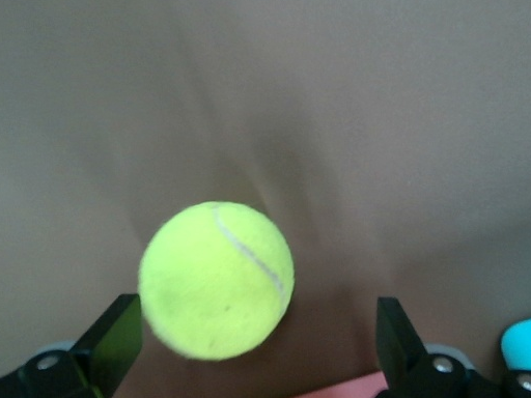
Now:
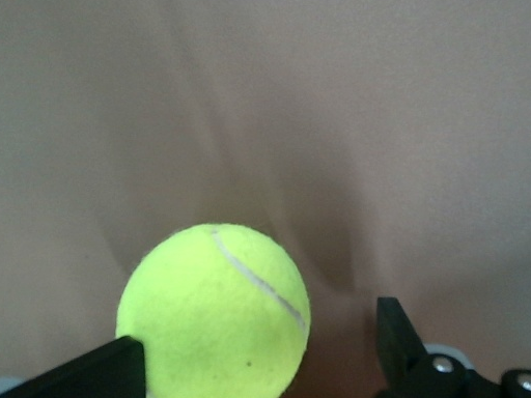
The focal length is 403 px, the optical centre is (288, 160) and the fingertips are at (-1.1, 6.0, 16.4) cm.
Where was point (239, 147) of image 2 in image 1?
[239, 135]
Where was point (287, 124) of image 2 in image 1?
[280, 116]
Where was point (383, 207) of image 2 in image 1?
[364, 189]
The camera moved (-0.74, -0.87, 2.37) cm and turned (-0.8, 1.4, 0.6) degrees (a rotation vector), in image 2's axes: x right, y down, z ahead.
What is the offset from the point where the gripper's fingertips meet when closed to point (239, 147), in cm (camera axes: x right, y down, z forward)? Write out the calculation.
Same point in image 1: (239, 135)
Lens distortion: small
Corrected for the turn = (239, 135) rotated by (0.8, -1.4, -0.6) degrees = (229, 130)
Disparity in y = 130 - 147 = -17 px
Pixels from centre = 130 - 160 = -30 px
Depth = (focal length * move down - pixels from centre * move ahead) / disparity = (403 * (-0.87) - (-30) * 2.37) / (-17) = (-350.61 - (-71.1)) / (-17) = -279.51 / (-17) = 16.4 cm
Right of the camera = (x - centre x) * depth / focal length = (239 - 288) * 16.4 / 403 = -2.0 cm
Down from the camera = (y - centre y) * depth / focal length = (147 - 160) * 16.4 / 403 = -0.5 cm
From the fingertips = (right, down, depth) - fingertips = (-2.0, -0.5, 16.4) - (-1.1, 6.0, 16.4) = (-0.9, -6.5, 0.0) cm
If I closed now, would that point be between the fingertips? no
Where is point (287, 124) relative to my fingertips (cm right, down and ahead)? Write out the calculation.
Same point in image 1: (280, 116)
Lens distortion: small
Corrected for the turn = (280, 116) rotated by (0.8, -1.4, -0.6) degrees = (270, 110)
Disparity in x = 270 - 287 = -17 px
Pixels from centre = 270 - 288 = -18 px
Depth = (focal length * move right - pixels from centre * move ahead) / disparity = (403 * (-0.74) - (-18) * 2.37) / (-17) = (-298.22 - (-42.66)) / (-17) = -255.56 / (-17) = 15.0 cm
Right of the camera = (x - centre x) * depth / focal length = (287 - 288) * 15.0 / 403 = 0.0 cm
Down from the camera = (y - centre y) * depth / focal length = (124 - 160) * 15.0 / 403 = -1.3 cm
From the fingertips = (right, down, depth) - fingertips = (0.0, -1.3, 15.0) - (-1.1, 6.0, 16.4) = (1.1, -7.3, -1.4) cm
If I closed now, would that point be between the fingertips? no
